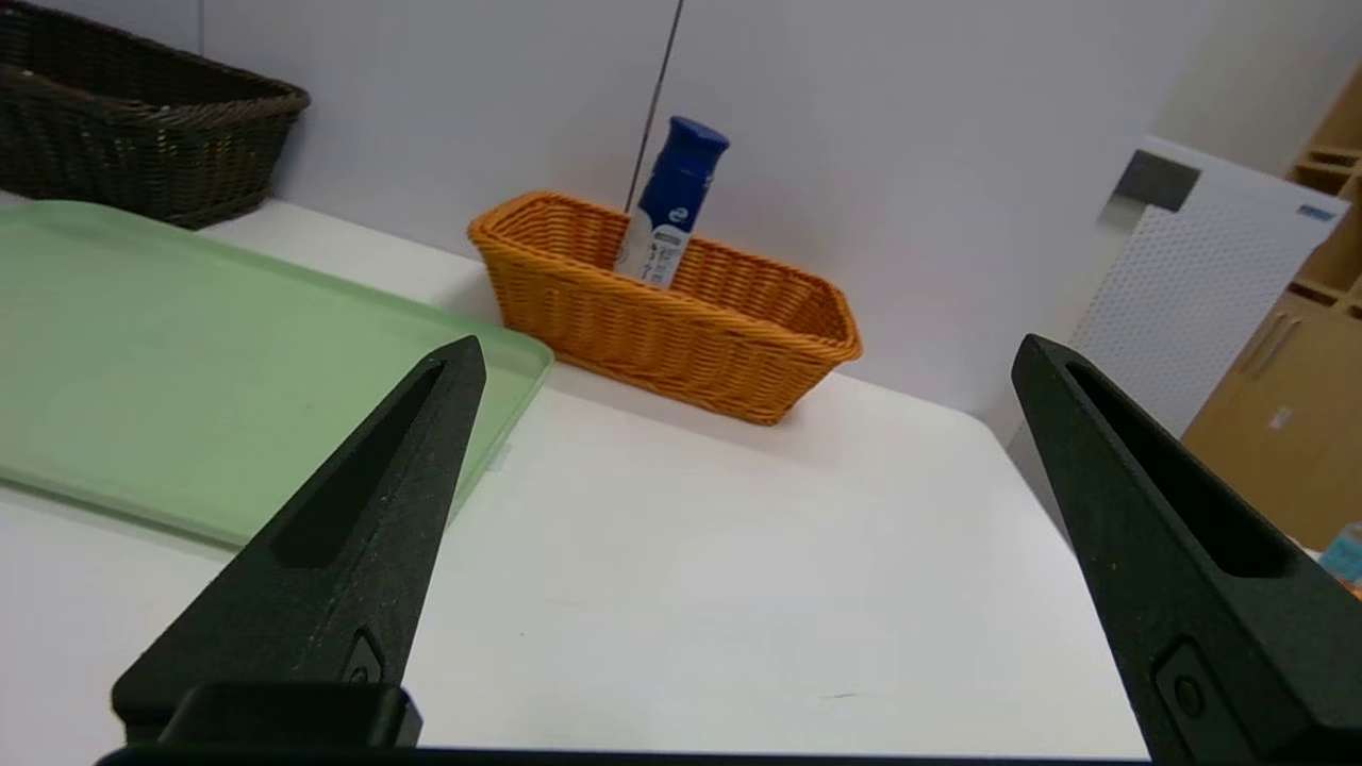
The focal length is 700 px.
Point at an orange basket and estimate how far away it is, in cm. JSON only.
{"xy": [681, 329], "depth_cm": 48.9}
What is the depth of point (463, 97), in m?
0.613
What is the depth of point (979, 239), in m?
0.643
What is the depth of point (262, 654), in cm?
6.7
